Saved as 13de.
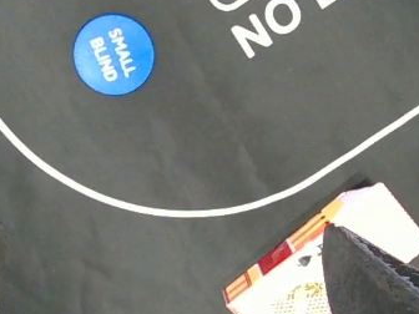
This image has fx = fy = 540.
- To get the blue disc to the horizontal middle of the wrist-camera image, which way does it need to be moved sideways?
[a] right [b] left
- a
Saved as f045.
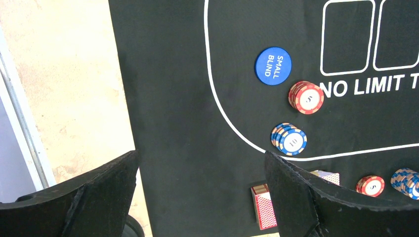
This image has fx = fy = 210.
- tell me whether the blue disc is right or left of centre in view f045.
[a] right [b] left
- a
